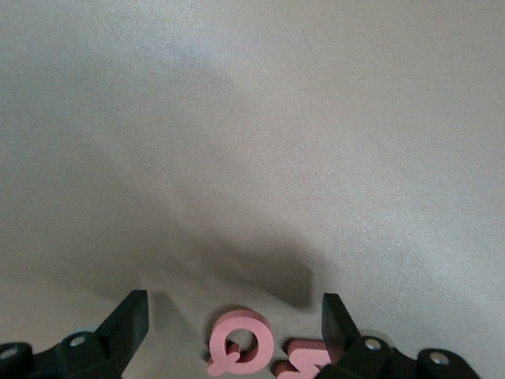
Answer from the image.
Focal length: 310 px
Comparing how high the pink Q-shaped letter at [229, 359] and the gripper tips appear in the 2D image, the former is lower.
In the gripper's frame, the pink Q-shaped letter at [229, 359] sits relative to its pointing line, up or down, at 0.021 meters down.
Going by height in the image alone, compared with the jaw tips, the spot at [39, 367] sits lower.
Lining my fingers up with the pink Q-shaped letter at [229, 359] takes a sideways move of 0.003 meters to the left.
